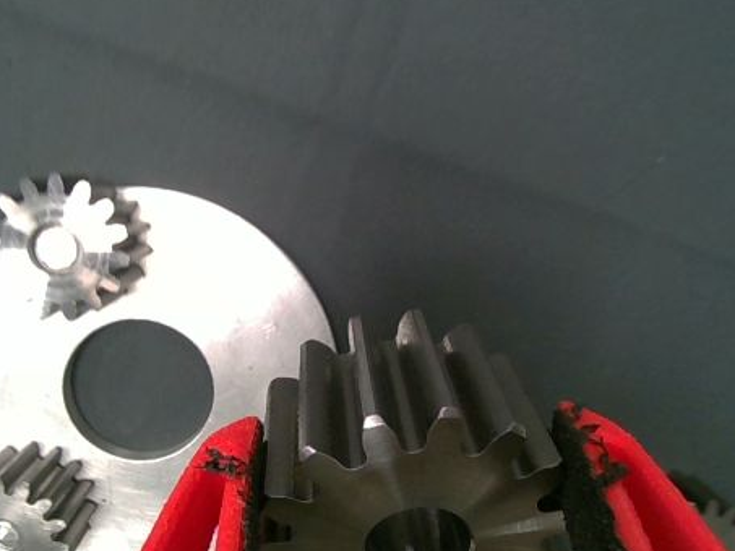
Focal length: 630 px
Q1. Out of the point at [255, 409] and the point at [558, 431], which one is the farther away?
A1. the point at [255, 409]

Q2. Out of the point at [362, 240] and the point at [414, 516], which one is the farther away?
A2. the point at [362, 240]

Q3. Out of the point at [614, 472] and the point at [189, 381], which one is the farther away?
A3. the point at [189, 381]

